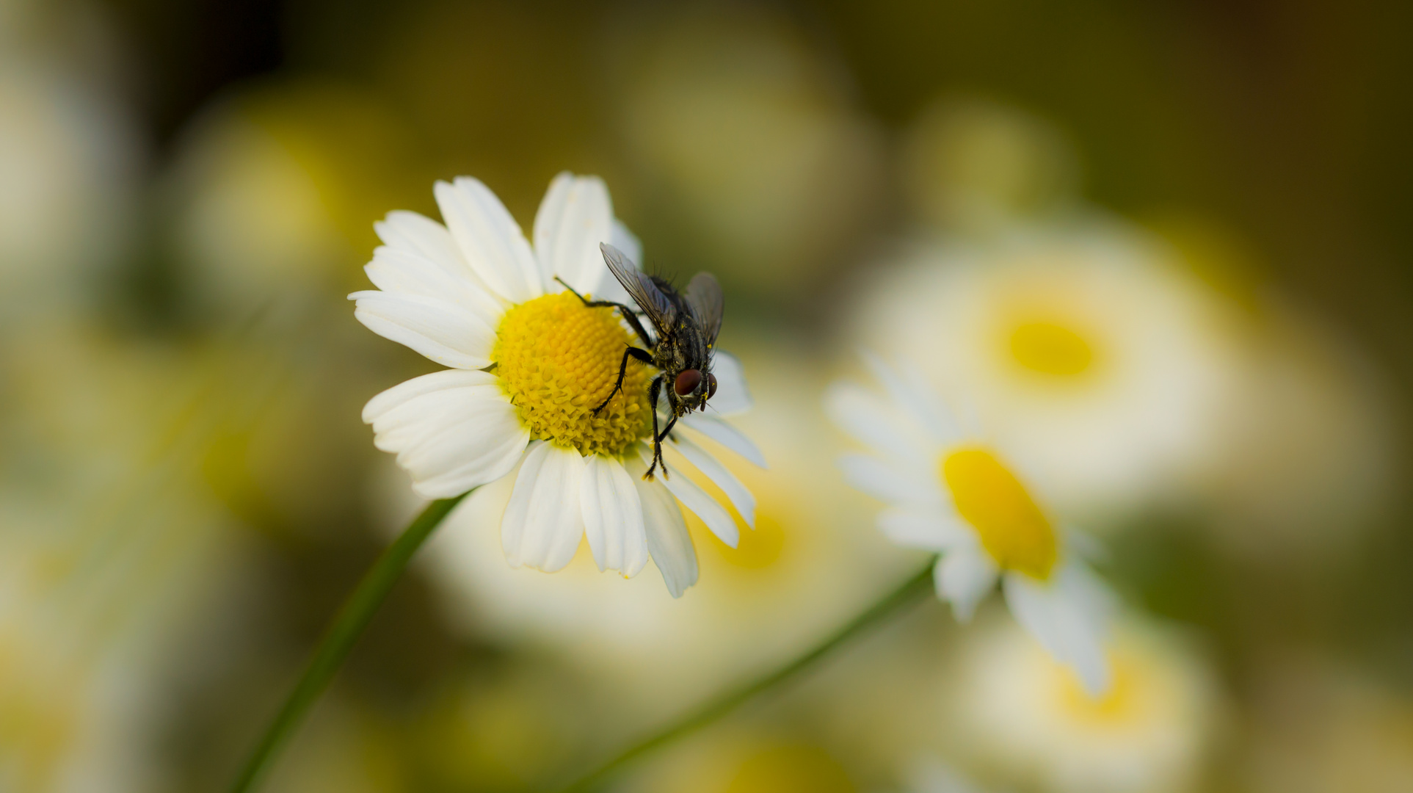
At full length, the fly at x=672, y=339 measures close to 11 mm.
At full length, the white daisy flower at x=540, y=380 measures close to 19 mm.
Side to side, the width of the fly at x=672, y=339 is about 5 mm.
The distance of the fly at x=672, y=339 from the yellow disc floret at x=571, y=375 is about 8 mm.
